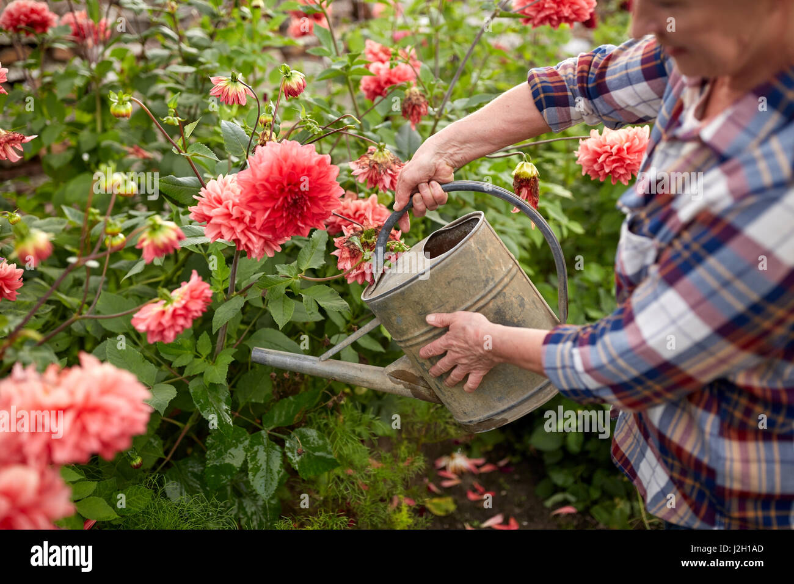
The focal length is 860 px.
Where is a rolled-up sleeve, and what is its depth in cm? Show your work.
Position in the image: (603, 85)
Endpoints: (535, 101), (669, 71)
Apparent size = √((669 - 535)² + (101 - 71)²) = 137 px
Actual size ≈ 21.8 cm
Depth = focal length · actual size / apparent size = 860 · 21.8 / 137 = 136.8 cm
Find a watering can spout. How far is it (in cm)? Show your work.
Position in the image: (352, 372)
Endpoints: (251, 354), (440, 399)
Apparent size = √((440 - 251)² + (399 - 354)²) = 194 px
Actual size ≈ 32.4 cm
Depth = focal length · actual size / apparent size = 860 · 32.4 / 194 = 143.6 cm
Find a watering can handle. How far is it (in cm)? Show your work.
Position in the image: (504, 198)
Endpoints: (396, 211), (561, 250)
Apparent size = √((561 - 396)² + (250 - 211)²) = 170 px
Actual size ≈ 27.3 cm
Depth = focal length · actual size / apparent size = 860 · 27.3 / 170 = 138.1 cm
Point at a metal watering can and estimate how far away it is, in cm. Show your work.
Position in the image: (449, 288)
Endpoints: (264, 364), (561, 250)
Apparent size = √((561 - 264)² + (364 - 250)²) = 318 px
Actual size ≈ 50.8 cm
Depth = focal length · actual size / apparent size = 860 · 50.8 / 318 = 137.4 cm
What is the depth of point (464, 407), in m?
1.411
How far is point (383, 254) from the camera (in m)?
1.422
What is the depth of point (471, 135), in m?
1.464
